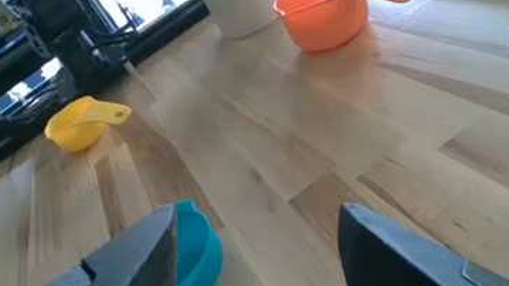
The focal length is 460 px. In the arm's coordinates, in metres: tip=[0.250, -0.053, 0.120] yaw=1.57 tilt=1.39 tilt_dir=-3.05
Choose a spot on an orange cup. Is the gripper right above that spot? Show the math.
Orange cup: at (319, 6)
Spot straight below the gripper: below the image
Gap right in the image: about 0.049 m
Gap up in the image: about 0.329 m
Image right, in the arm's axes = (cos(yaw), sin(yaw)) = (cos(1.57), sin(1.57)) = (0.001, 1.000)
Image up, in the arm's axes = (-sin(yaw), cos(yaw)) = (-1.000, 0.001)
Move = gap right * image right + gap up * image up = 0.049 * (0.001, 1.000) + 0.329 * (-1.000, 0.001) = (-0.329, 0.049) m
Target = tip + move = (0.250, -0.053) + (-0.329, 0.049) = (-0.079, -0.004) m
Length of the move = sqrt((-0.329)^2 + 0.049^2) = 0.333 m
Lined up (within 0.02 m)? 0.333 >= 0.02, so no
